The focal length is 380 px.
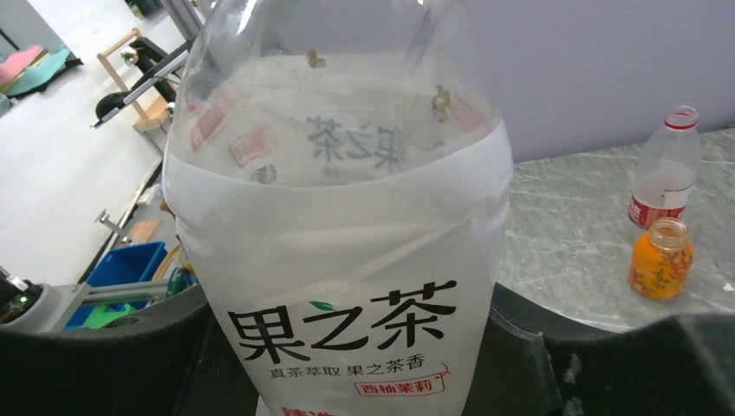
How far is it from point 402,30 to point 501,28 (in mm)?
658

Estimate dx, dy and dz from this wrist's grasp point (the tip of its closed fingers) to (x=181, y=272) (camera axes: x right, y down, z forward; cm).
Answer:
(-40.8, 12.4, 65.4)

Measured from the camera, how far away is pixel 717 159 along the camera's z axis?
64.1cm

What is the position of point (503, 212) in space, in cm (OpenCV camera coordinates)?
(2.6, 0.1, 7.6)

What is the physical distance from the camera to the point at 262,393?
9.1 cm

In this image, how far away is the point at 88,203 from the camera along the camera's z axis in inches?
94.32

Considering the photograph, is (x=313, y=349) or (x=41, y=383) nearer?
(x=41, y=383)

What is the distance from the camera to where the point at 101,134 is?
258.1 cm

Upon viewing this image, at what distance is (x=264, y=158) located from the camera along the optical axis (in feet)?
0.213

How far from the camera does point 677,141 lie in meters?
0.451

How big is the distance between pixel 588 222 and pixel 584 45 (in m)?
0.301

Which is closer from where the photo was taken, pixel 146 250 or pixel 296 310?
pixel 296 310

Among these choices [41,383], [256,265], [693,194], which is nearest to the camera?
[41,383]

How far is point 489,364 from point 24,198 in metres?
2.765

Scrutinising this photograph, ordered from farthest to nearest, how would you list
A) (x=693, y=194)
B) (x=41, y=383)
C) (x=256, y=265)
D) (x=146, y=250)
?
1. (x=146, y=250)
2. (x=693, y=194)
3. (x=256, y=265)
4. (x=41, y=383)

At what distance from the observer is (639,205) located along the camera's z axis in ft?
1.730

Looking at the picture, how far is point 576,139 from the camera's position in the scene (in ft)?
2.484

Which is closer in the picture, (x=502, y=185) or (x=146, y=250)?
(x=502, y=185)

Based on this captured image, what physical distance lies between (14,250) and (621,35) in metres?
2.705

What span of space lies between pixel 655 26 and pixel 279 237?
2.549 ft

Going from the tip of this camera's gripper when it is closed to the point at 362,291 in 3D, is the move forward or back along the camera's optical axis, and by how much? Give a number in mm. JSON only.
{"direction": "back", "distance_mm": 77}

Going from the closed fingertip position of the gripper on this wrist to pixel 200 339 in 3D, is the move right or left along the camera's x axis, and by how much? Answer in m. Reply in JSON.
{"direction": "left", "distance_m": 0.030}

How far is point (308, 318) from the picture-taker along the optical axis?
7.5 cm

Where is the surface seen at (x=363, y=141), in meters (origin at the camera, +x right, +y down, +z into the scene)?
(-0.002, -0.011, 0.065)

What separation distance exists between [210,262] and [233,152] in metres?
0.022

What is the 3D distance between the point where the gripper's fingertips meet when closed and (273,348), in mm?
71

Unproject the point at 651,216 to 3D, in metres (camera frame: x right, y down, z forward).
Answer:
(0.384, 0.014, 0.516)
